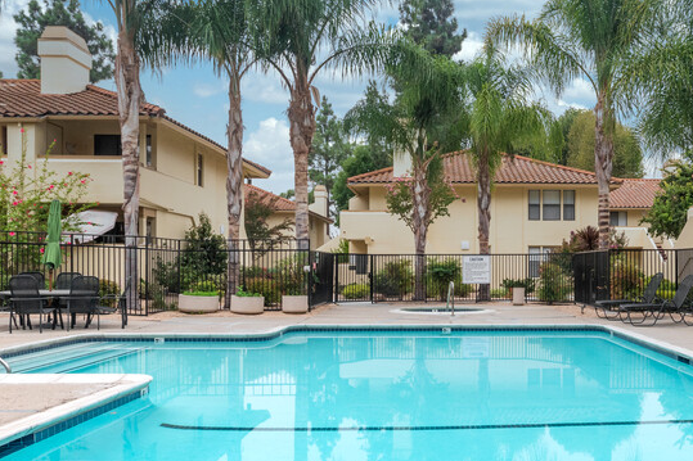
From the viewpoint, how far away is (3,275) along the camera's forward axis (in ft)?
62.0

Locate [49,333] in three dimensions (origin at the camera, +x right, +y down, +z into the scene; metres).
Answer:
(-5.07, 1.83, 13.36)

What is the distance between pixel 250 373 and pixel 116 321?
6.57 metres

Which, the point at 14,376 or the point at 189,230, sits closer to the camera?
the point at 14,376

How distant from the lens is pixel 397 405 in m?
7.88

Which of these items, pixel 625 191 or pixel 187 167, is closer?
pixel 187 167

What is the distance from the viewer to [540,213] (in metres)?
32.0

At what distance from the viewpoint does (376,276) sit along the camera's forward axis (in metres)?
28.1

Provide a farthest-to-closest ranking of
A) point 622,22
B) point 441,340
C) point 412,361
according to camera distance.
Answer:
point 622,22 > point 441,340 > point 412,361

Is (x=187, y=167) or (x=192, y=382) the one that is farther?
(x=187, y=167)

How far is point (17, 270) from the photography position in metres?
19.3

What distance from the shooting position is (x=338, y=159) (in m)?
60.9

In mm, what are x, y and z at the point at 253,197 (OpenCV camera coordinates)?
(-4067, -1480, 34249)

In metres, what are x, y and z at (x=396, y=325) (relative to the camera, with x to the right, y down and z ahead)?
(1.12, 2.05, 15.31)

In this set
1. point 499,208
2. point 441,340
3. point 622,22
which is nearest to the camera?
point 441,340

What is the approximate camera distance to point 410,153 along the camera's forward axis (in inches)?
935

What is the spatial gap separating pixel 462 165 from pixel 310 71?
16.1m

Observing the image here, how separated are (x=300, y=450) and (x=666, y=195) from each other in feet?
96.1

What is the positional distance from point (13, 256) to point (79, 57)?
33.6 feet

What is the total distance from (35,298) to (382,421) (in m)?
8.94

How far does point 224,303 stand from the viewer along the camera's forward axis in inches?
748

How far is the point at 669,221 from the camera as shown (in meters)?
29.5

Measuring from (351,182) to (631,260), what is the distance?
14.2 metres
